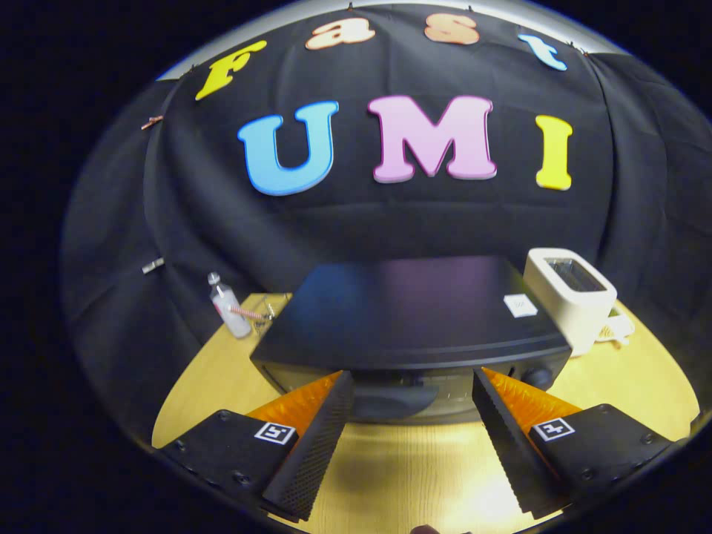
farther from lens, the white slot toaster at (x=572, y=296) or the spot at (x=527, y=316): the white slot toaster at (x=572, y=296)
the spot at (x=443, y=216) camera range: 26.9 inches
the spot at (x=446, y=327) camera depth: 8.0 inches
depth to the spot at (x=377, y=199): 27.3 inches
